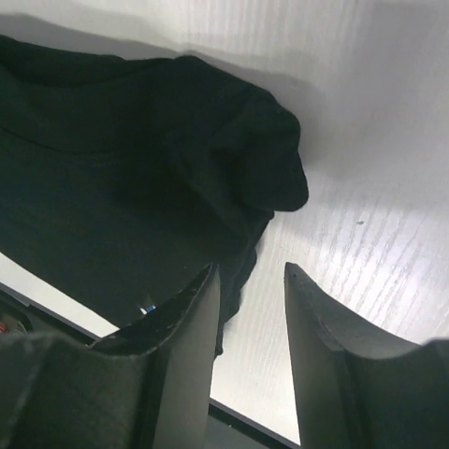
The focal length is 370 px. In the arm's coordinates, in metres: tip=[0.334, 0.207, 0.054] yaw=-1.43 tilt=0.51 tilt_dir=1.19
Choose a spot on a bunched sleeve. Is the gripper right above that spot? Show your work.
Bunched sleeve: pixel (262, 159)
Where the gripper would land: (290, 218)
Gap right in the image: about -0.004 m
Gap up in the image: about 0.040 m
Image right, in the arm's axes = (cos(yaw), sin(yaw)) = (cos(-1.43), sin(-1.43)) = (0.140, -0.990)
Image up, in the arm's axes = (-sin(yaw), cos(yaw)) = (0.990, 0.140)
Move = gap right * image right + gap up * image up = -0.004 * (0.140, -0.990) + 0.040 * (0.990, 0.140) = (0.039, 0.010) m
New position = tip + move = (0.334, 0.207) + (0.039, 0.010) = (0.373, 0.217) m
Length of the move = sqrt(0.039^2 + 0.010^2) = 0.040 m
Lined up (within 0.02 m)? 0.040 >= 0.02, so no
